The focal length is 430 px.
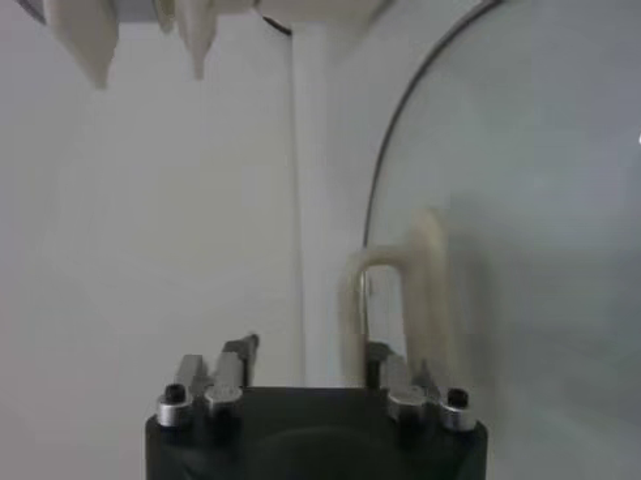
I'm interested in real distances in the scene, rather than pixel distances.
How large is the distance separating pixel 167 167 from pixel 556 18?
465mm

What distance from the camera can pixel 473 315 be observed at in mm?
223

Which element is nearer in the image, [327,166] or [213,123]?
[327,166]

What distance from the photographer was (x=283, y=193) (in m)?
0.573

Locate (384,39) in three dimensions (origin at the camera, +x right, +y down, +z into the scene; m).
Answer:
(0.042, -0.134, 0.291)

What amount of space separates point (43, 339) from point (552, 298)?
1.820 feet

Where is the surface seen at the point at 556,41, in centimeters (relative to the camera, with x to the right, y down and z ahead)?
(8.7, -7.4, 16.5)

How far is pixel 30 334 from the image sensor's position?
0.500m

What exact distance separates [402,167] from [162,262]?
36.9 centimetres

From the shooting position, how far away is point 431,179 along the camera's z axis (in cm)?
25.2

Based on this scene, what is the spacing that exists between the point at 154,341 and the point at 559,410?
1.581 feet

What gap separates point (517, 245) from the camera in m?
0.192

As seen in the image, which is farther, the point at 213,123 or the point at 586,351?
the point at 213,123

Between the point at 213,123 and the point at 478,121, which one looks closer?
the point at 478,121

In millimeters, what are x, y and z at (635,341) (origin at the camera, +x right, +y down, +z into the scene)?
(101, 33, 145)

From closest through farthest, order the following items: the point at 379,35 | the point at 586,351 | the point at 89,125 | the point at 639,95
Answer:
the point at 639,95 → the point at 586,351 → the point at 379,35 → the point at 89,125

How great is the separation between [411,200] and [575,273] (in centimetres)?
12.2

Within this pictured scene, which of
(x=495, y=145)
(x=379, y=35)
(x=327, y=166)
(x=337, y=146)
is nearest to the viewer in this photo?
(x=495, y=145)

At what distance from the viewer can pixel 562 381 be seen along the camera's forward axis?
173 mm

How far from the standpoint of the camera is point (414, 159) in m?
0.270

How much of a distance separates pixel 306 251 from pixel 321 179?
11.5cm

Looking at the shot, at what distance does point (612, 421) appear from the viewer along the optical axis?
0.507 ft

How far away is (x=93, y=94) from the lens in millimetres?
507
